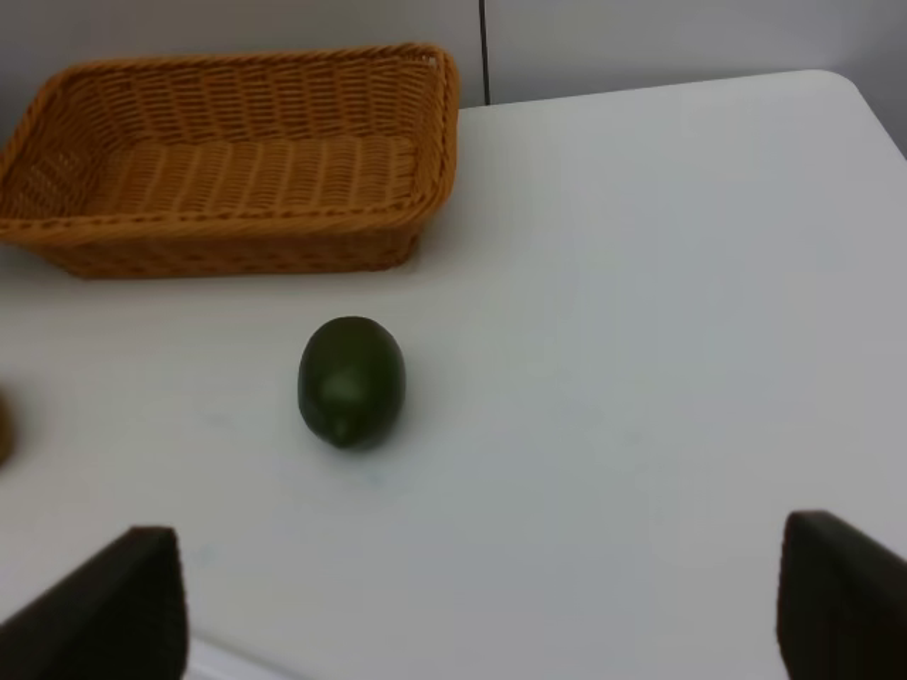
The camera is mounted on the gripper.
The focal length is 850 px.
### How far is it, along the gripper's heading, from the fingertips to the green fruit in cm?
27.9 cm ahead.

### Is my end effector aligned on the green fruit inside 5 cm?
no

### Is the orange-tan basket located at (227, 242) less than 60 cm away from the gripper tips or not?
yes

